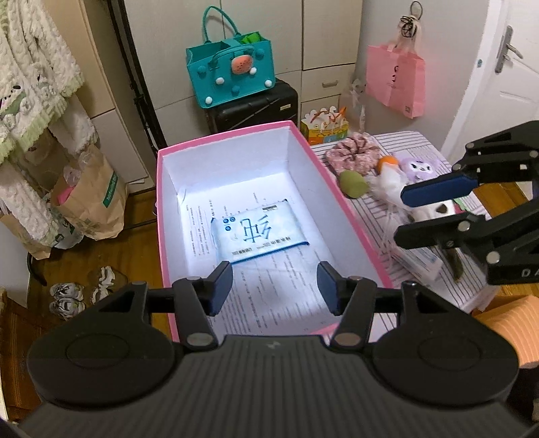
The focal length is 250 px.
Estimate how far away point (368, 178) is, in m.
0.407
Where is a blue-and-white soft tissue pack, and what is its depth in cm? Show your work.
Pixel: (258, 234)
Edge pixels: (215, 243), (299, 221)
Span in the image = sqrt((299 - 215)^2 + (243 - 221)^2) = 87 px
Actual span: about 12.4 cm
Distance from the camera = focal length * actual span / span in the image = 250 * 12.4 / 87 = 35.6 cm
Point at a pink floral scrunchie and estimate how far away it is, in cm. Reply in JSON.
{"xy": [354, 155], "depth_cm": 43.0}
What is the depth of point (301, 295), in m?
0.308
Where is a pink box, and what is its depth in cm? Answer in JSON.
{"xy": [340, 202], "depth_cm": 27.6}
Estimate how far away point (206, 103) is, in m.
0.806
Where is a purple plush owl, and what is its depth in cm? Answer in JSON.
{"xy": [416, 168], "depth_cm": 40.5}
